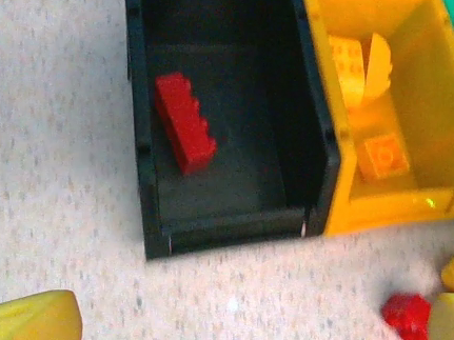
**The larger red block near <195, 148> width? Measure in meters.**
0.027 m

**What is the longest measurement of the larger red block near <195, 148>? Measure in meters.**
0.070 m

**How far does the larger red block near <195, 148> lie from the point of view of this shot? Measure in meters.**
0.277 m

